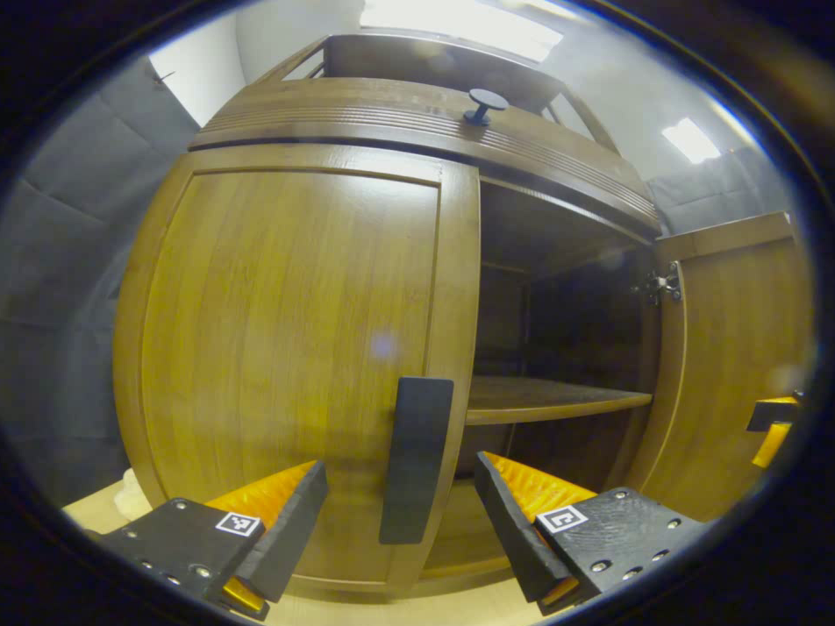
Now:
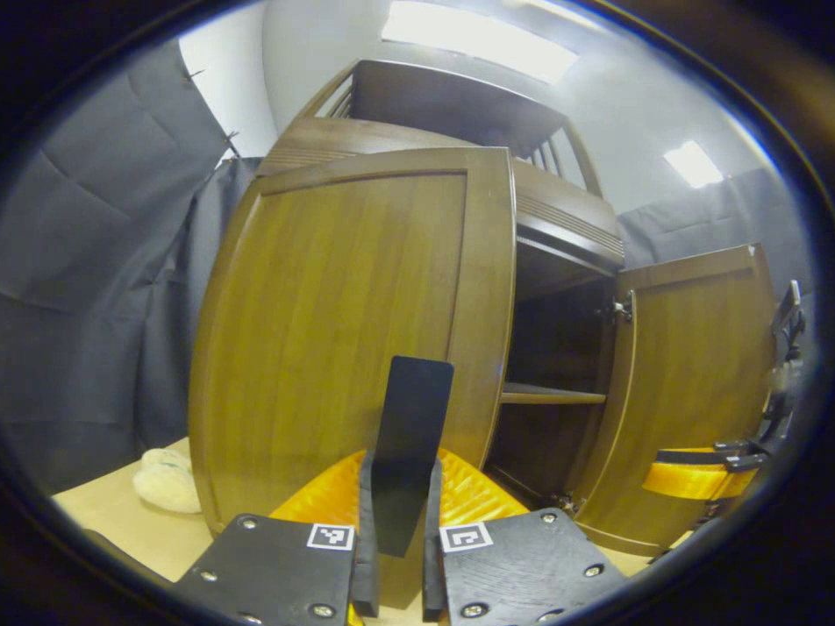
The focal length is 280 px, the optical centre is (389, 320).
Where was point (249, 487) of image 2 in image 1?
hidden
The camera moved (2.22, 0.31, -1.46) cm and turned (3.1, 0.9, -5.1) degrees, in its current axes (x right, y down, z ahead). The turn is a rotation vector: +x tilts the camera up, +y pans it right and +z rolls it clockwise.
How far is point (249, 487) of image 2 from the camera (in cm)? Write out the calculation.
Match in image 1: hidden, so can't triangulate
Depth by eye ≈ 17.5 cm
